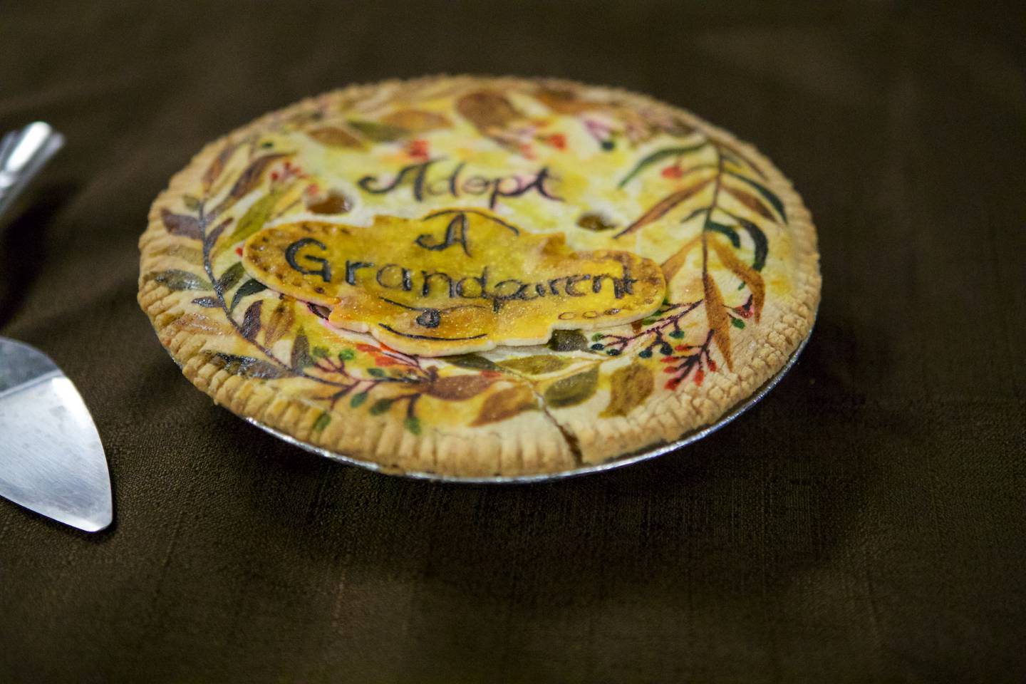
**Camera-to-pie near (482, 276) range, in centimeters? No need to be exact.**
It's 57 cm away.

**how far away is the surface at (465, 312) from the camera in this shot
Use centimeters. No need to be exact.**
Maybe 56 cm.

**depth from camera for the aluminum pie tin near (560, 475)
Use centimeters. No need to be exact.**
Somewhere near 51 cm.

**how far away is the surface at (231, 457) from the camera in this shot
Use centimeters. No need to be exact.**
Maybe 57 cm.

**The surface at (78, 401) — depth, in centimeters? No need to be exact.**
58 cm, roughly.

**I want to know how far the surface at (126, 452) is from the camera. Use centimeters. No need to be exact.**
57 cm or so.

